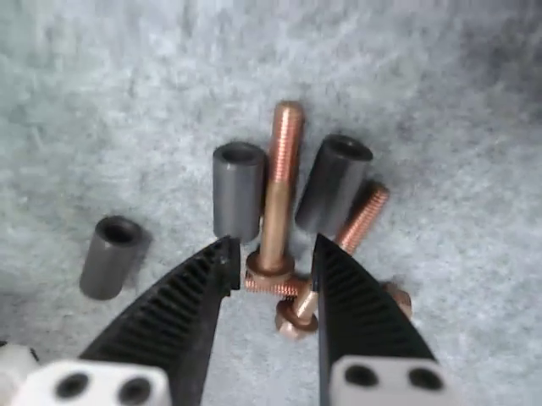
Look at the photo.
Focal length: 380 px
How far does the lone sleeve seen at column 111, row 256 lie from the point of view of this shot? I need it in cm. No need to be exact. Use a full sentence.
From where the picture was taken, the lone sleeve seen at column 111, row 256 is about 14 cm away.
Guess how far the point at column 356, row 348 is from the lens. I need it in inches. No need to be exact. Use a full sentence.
The distance between the lens and the point at column 356, row 348 is 3 in.
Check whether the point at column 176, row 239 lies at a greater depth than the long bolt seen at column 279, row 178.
yes
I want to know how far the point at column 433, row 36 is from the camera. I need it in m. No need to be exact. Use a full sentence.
The point at column 433, row 36 appears at a camera distance of 0.11 m.
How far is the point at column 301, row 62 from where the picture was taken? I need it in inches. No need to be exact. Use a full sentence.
The point at column 301, row 62 sits 5 in from the camera.
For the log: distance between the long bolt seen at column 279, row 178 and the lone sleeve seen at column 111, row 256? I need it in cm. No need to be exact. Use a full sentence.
The lone sleeve seen at column 111, row 256 lies at a distance from the long bolt seen at column 279, row 178 of about 7 cm.
